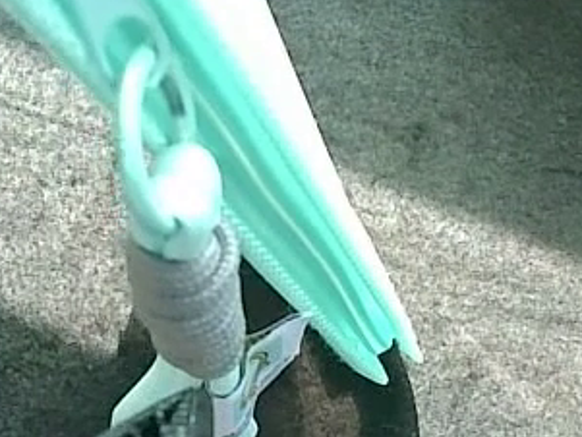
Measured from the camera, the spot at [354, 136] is 0.302 metres away.
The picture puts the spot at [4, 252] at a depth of 0.283 metres.
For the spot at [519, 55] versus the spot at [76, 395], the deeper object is the spot at [519, 55].
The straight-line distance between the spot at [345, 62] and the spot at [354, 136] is 0.030 metres.
